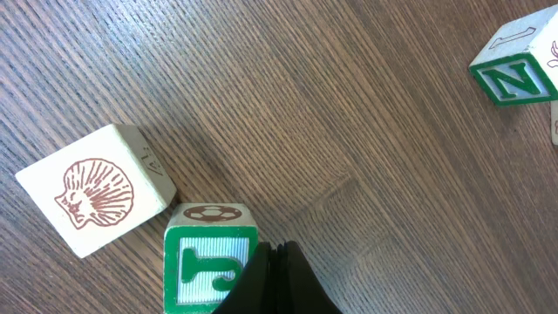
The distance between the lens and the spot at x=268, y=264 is 7.8 centimetres.
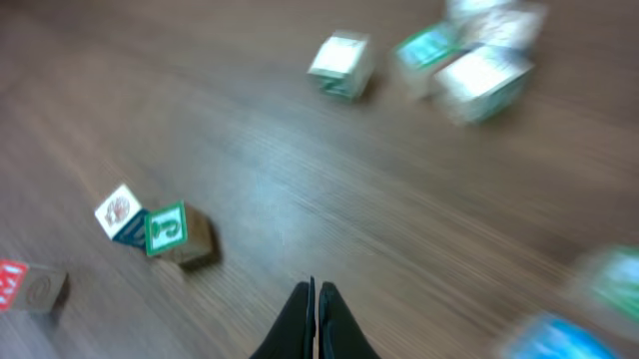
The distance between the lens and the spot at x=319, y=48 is 27.5 centimetres.
